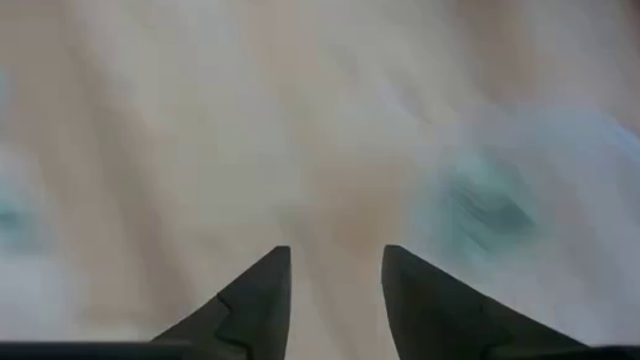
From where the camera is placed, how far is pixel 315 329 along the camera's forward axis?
25.2cm

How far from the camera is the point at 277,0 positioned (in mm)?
255

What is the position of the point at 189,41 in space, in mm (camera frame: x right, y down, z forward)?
(-84, -89, 257)

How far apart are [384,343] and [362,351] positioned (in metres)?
0.014

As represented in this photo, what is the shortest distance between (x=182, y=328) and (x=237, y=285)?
0.70 inches

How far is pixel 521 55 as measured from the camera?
24.7 cm

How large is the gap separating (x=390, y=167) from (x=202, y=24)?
0.492 feet

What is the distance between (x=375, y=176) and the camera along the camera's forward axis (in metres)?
0.250

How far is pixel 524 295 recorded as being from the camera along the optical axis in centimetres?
24.6

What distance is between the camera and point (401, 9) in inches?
9.86

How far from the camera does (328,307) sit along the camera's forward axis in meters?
0.252

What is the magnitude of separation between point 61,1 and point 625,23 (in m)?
0.350

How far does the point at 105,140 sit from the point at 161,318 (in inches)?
4.85

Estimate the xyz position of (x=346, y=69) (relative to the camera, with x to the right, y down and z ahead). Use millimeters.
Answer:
(16, -68, 252)

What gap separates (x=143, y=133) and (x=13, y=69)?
0.340ft

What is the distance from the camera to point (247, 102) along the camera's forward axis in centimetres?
25.5

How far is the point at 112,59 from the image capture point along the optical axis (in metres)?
0.259

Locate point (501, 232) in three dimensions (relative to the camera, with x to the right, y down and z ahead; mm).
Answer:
(108, 32, 246)
